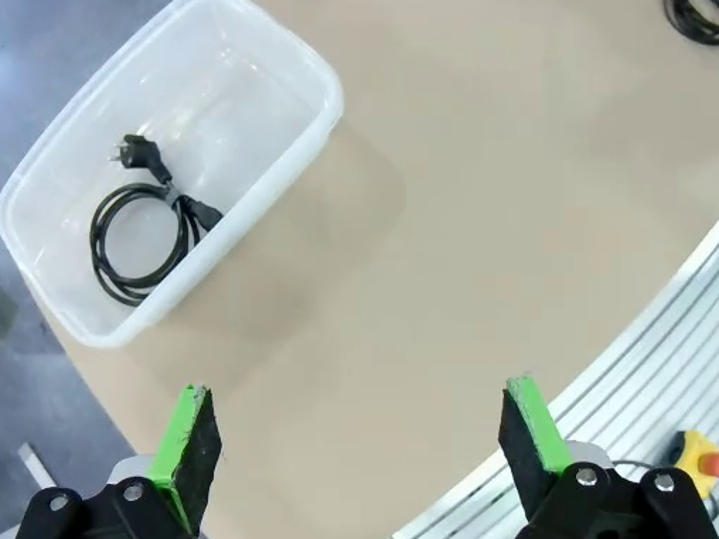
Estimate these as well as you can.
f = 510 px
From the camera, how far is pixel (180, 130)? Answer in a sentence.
Pixel (180, 130) is at a depth of 53.3 centimeters.
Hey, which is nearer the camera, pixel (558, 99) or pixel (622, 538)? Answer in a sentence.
Pixel (558, 99) and pixel (622, 538) differ in depth, and the closer of them is pixel (622, 538).
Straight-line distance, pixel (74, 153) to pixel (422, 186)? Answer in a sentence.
Pixel (74, 153) and pixel (422, 186) are 36.9 centimeters apart.
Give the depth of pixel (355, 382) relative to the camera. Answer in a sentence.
By my estimate, pixel (355, 382) is 51.3 centimeters from the camera.
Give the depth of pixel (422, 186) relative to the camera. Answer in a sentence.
The distance between the lens and pixel (422, 186) is 53.0 centimeters.
